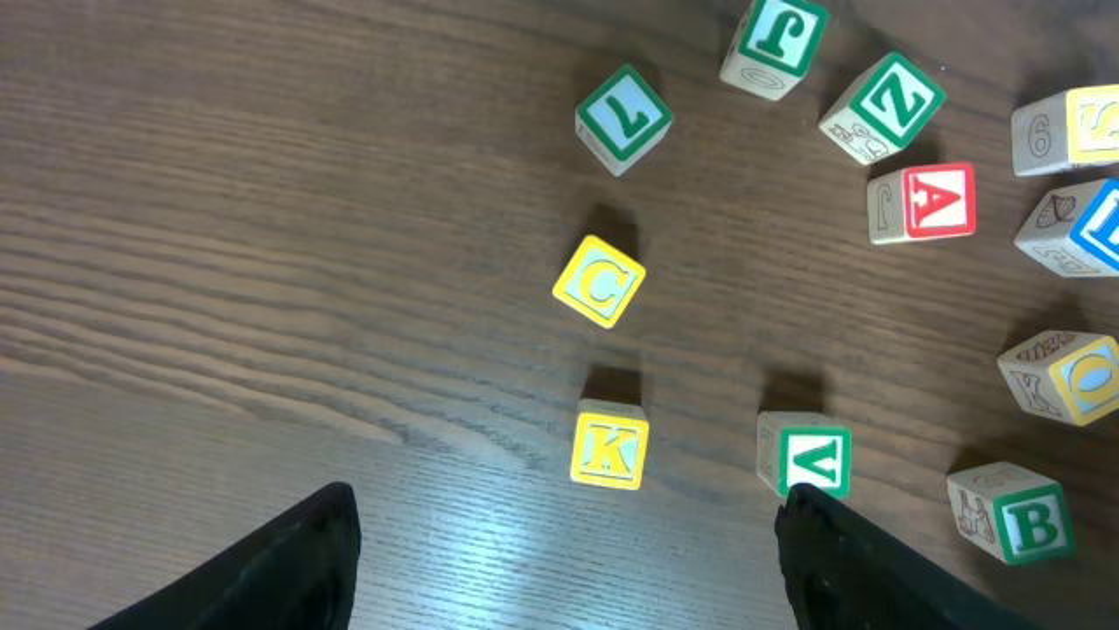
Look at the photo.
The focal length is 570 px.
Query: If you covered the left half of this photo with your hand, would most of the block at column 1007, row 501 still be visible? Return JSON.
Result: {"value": "yes"}
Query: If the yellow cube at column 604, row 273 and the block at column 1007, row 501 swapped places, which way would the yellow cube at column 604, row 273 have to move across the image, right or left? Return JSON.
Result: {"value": "right"}
